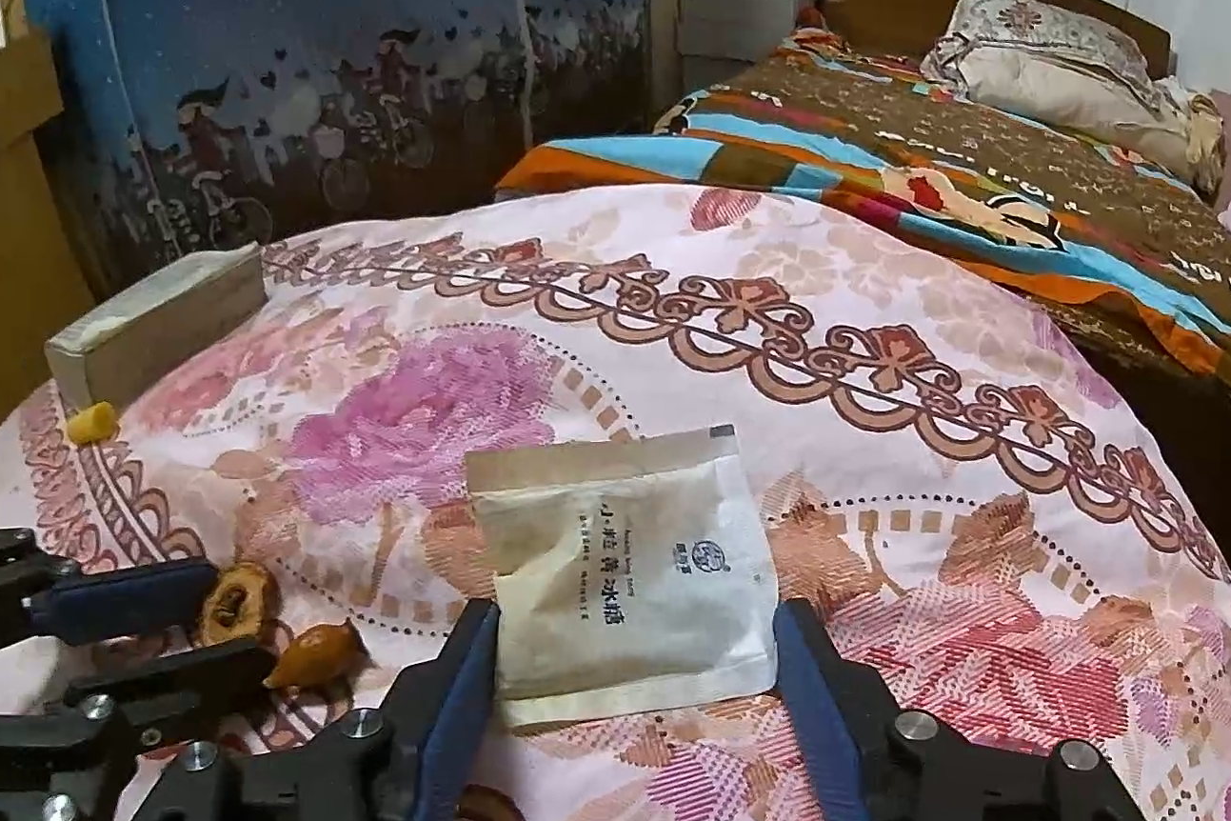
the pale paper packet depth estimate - 0.120 m
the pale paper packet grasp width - 0.059 m
